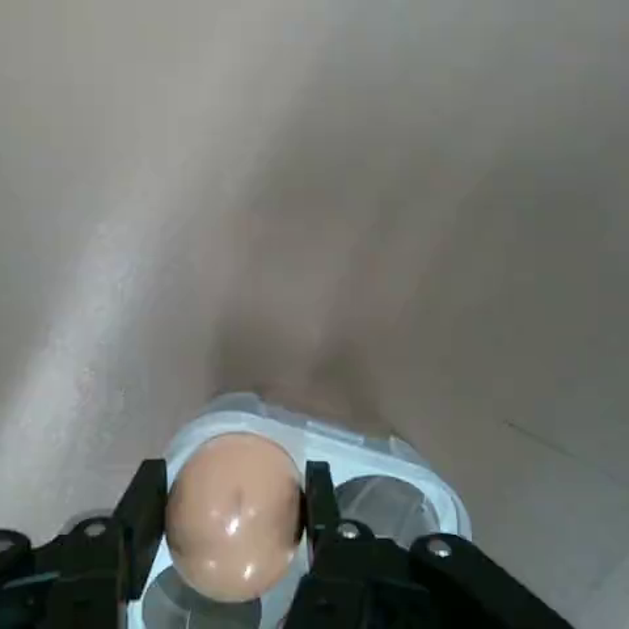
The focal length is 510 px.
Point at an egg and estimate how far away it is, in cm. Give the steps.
Pixel: (233, 494)
Edges: (233, 433), (233, 602)
Apparent size = 602 - 433 = 169 px
True size ≈ 4.6 cm
Depth = focal length · true size / apparent size = 510 · 4.6 / 169 = 13.9 cm
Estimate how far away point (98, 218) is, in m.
0.188
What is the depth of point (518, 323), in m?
0.189
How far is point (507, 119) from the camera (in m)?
0.180
